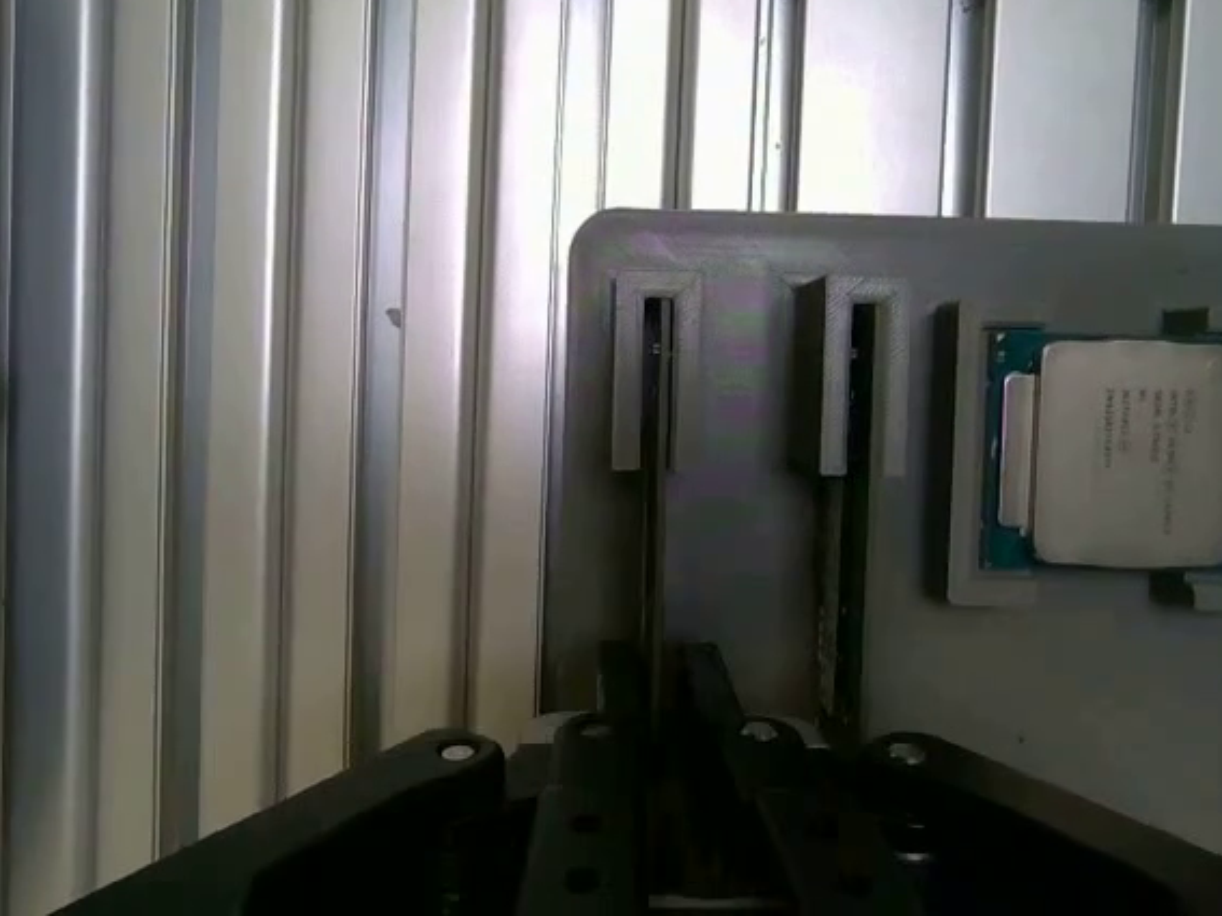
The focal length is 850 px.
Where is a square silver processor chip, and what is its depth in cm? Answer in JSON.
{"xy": [1123, 453], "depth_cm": 15.7}
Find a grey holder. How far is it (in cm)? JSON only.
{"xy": [1115, 725], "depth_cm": 17.1}
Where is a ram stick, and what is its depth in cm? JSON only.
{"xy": [651, 445], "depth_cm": 15.0}
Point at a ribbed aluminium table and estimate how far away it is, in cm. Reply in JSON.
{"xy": [233, 421], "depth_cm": 18.0}
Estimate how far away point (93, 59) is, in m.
0.177
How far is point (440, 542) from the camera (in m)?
0.181
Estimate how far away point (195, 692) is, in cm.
18.2
